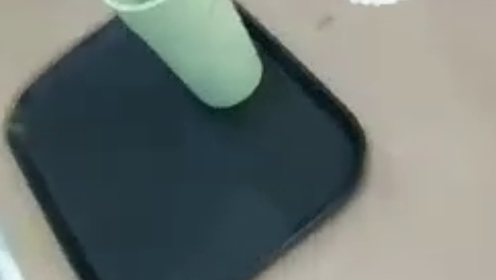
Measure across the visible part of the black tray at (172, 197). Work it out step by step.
True size ~ 26.2 cm
Edges: (62, 244), (292, 57)
Apparent size = sqrt((292 - 62)**2 + (244 - 57)**2) = 296 px
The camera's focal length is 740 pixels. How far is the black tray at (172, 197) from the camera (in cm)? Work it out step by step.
Depth = focal length * true size / apparent size = 740 * 26.2 / 296 = 65.5 cm
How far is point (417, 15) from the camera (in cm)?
61.3
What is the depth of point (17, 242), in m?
0.686
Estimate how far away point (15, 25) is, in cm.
82.3
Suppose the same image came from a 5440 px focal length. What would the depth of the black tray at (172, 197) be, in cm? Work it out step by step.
Depth = focal length * true size / apparent size = 5440 * 26.2 / 296 = 481.5 cm
